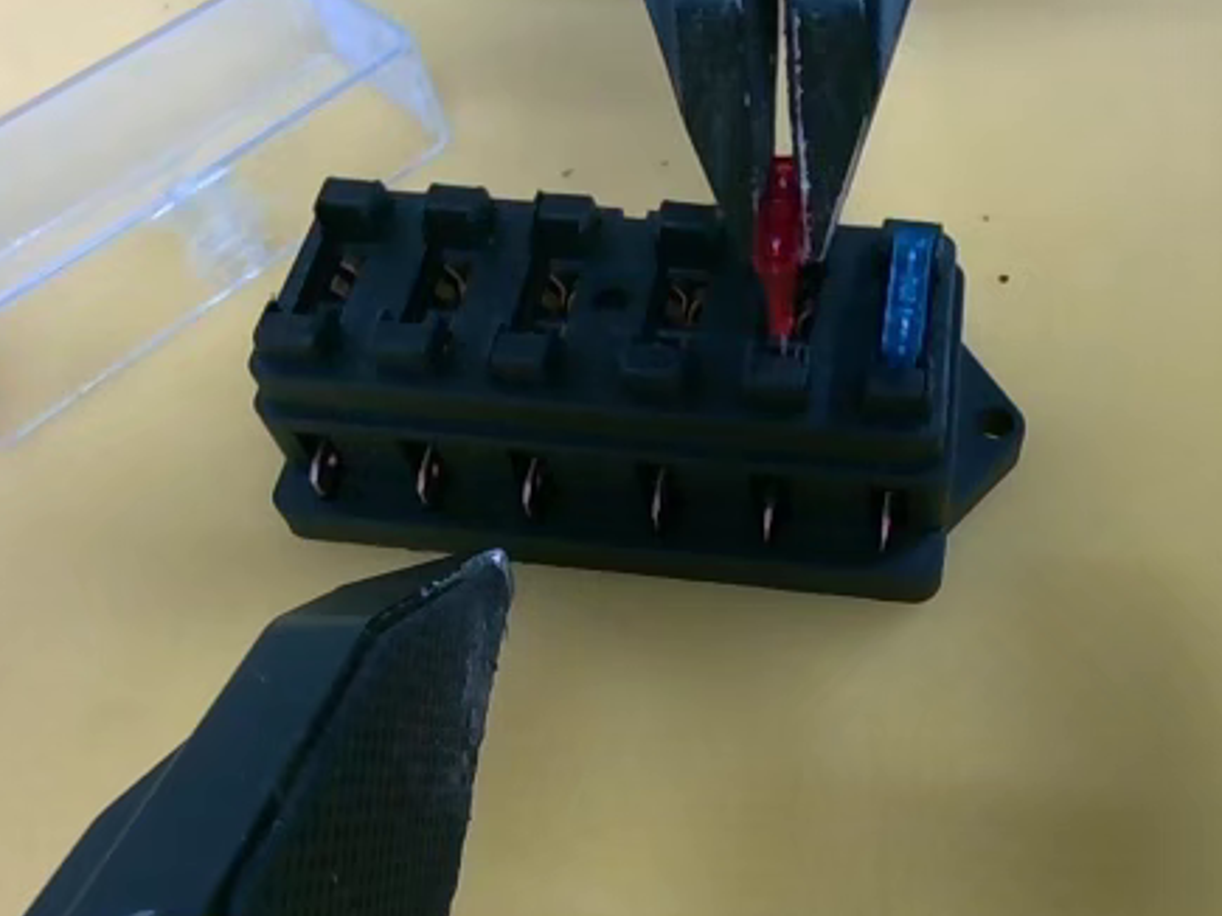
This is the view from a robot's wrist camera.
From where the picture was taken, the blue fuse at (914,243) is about 0.134 m away.
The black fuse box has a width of 0.046 m.
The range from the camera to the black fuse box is 0.135 m.
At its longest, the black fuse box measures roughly 0.100 m.
